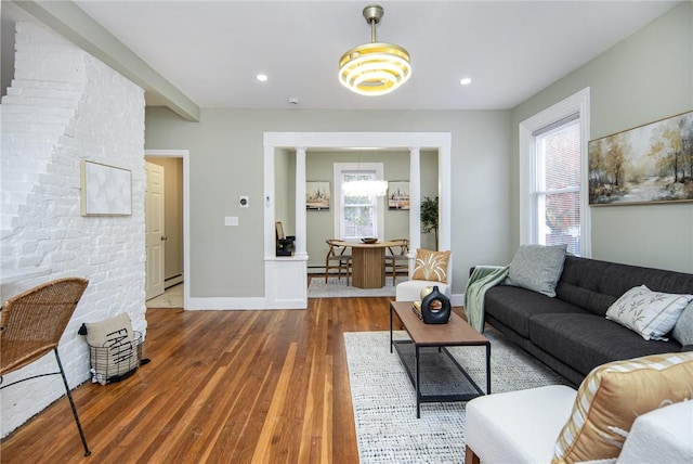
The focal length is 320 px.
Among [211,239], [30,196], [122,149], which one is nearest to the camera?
[30,196]

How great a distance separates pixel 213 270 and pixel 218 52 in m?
2.65

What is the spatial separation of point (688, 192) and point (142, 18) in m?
4.07

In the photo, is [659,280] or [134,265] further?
[134,265]

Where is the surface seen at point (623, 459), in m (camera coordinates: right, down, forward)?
(0.65, 0.54, 0.77)

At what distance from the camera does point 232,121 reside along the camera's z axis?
170 inches

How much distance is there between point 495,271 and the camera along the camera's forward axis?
3.44 m

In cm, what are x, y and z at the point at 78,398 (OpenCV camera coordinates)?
(-183, 114, 221)

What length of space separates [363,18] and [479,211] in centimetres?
302

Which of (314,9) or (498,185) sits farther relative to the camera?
(498,185)

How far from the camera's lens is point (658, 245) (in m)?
2.46

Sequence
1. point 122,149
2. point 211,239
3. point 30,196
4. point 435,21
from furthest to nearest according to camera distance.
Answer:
point 211,239 > point 122,149 > point 435,21 > point 30,196

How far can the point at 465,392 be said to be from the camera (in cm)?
218

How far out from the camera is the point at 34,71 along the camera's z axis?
88.9 inches

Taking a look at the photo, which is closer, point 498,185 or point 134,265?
point 134,265

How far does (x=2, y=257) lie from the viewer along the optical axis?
1.86 metres

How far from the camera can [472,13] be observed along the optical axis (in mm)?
2340

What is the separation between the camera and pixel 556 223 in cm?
375

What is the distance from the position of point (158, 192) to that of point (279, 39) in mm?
3417

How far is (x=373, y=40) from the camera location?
2240mm

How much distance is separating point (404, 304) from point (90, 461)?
7.42ft

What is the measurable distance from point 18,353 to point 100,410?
2.62 ft

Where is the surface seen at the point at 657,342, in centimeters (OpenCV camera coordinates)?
(176, 62, 183)
